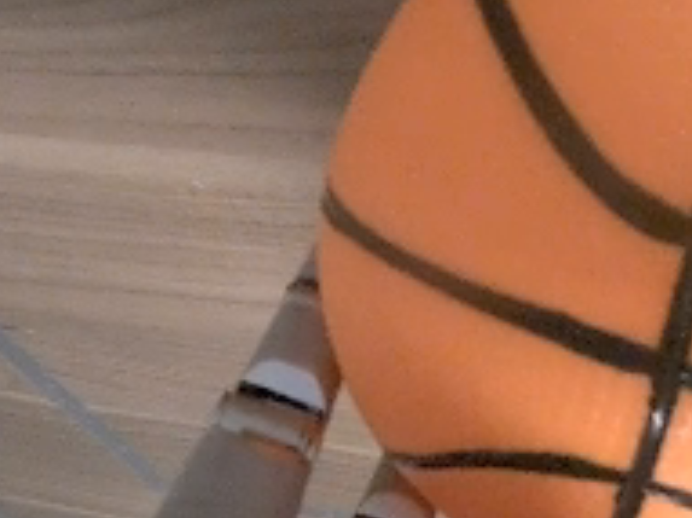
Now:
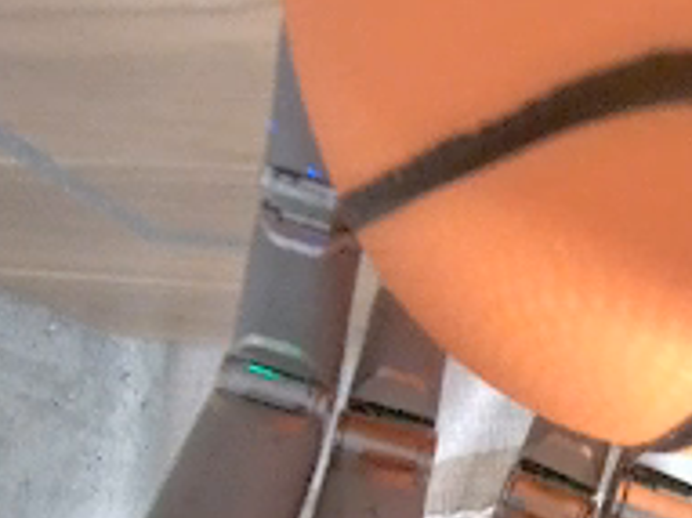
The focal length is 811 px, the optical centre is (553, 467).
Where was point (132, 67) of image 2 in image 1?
[172, 337]
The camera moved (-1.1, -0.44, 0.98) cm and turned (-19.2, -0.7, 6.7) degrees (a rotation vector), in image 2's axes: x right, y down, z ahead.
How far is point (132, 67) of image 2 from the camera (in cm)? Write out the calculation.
Match in image 1: (172, 337)
Lens distortion: small, but non-square pixels can throw off triangulation
Estimated depth ≈ 29.2 cm
